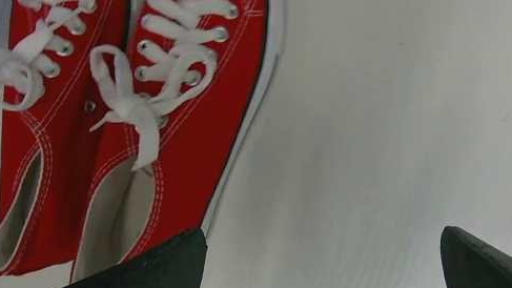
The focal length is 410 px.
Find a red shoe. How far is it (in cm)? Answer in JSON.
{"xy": [204, 48], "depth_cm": 23.5}
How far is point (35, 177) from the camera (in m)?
0.232
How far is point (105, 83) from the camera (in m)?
0.238
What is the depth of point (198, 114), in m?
0.234
